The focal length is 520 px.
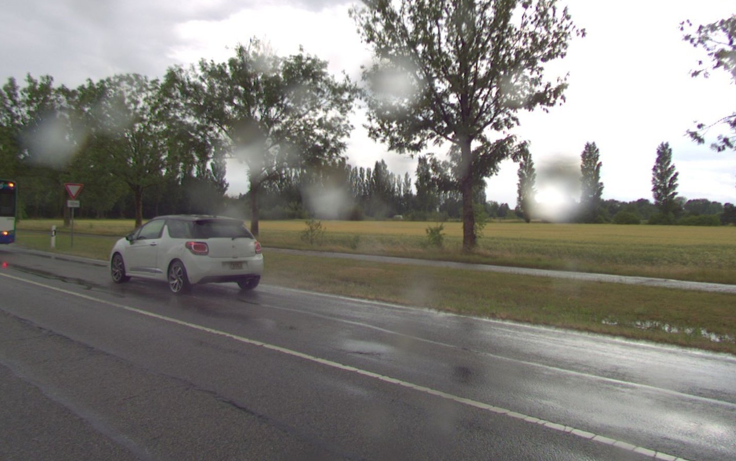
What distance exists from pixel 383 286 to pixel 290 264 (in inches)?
131

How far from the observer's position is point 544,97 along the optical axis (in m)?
17.6

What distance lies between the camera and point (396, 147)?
20.5 meters

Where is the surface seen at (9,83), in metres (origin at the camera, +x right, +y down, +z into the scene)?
(-31.13, -12.39, 44.55)

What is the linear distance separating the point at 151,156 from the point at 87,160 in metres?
7.18

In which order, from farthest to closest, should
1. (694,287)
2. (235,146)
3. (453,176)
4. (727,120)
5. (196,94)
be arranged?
(235,146)
(196,94)
(453,176)
(727,120)
(694,287)

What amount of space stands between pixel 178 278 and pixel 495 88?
41.3 feet

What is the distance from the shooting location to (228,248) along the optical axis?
861 cm

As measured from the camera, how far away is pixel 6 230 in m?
19.3

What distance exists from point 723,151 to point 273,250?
1193 cm

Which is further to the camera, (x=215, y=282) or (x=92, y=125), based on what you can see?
(x=92, y=125)

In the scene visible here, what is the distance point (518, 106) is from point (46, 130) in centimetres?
3974

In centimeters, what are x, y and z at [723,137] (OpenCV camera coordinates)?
(923, -234, 1323)

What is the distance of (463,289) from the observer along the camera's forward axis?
446 inches

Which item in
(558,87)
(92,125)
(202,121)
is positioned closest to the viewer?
(558,87)

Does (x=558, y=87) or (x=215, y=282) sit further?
(x=558, y=87)

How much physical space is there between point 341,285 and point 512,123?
1090cm

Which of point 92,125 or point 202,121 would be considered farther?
point 92,125

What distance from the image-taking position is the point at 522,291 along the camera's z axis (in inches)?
433

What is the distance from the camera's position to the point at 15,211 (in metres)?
19.5

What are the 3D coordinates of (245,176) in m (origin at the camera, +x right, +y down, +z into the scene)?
(-6.87, -2.95, 28.99)

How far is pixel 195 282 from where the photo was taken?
892 centimetres

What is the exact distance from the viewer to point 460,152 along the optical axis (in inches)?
802
